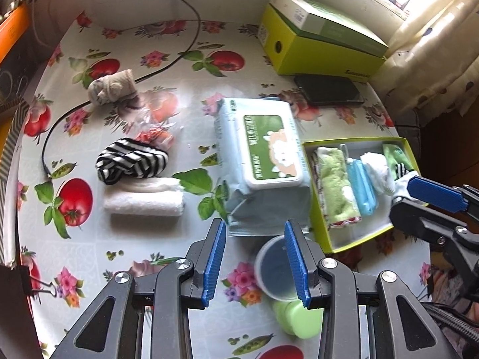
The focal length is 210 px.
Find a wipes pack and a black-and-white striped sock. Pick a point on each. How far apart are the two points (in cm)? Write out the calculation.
Wipes pack: pixel (261, 158), depth ≈ 20.8 cm
Black-and-white striped sock: pixel (127, 157), depth ≈ 19.4 cm
Gap across the image ≈ 14.5 cm
Depth gap = 20.8 − 19.4 = 1.4 cm
Straight-line distance = √(gap across the image² + depth gap²) = √(14.5² + 1.4²) = 14.6 cm
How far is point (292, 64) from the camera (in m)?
0.34
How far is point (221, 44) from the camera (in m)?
0.36
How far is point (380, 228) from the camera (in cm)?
28.7
